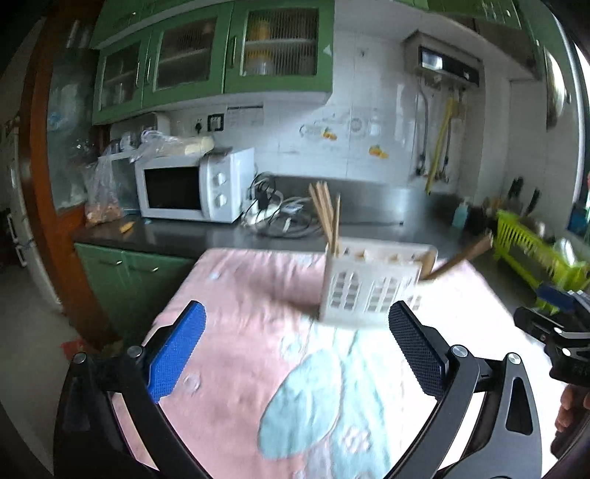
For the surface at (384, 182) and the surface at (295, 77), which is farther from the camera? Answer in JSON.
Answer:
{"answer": "surface at (384, 182)"}
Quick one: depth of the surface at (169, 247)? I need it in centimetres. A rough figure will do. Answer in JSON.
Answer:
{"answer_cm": 64}
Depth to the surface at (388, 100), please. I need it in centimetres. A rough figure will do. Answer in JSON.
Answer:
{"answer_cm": 87}
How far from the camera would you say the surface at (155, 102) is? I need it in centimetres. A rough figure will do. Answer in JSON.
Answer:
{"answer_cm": 63}
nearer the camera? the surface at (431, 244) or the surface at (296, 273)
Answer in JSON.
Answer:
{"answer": "surface at (296, 273)"}
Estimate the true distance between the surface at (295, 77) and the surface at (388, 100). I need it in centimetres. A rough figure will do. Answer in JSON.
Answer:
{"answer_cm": 53}
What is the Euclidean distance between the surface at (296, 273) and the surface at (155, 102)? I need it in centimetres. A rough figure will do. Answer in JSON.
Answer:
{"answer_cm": 81}
